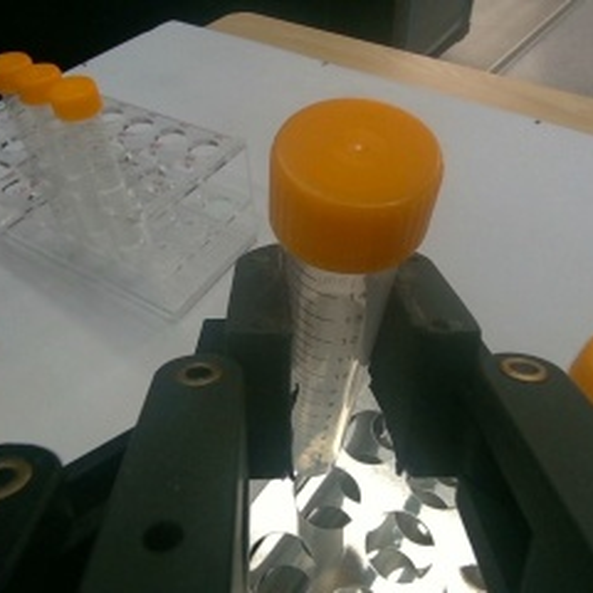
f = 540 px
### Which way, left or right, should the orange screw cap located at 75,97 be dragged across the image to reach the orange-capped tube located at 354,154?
right

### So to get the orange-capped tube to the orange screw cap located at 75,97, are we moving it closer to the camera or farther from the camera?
farther

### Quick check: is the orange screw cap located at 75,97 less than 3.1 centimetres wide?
yes

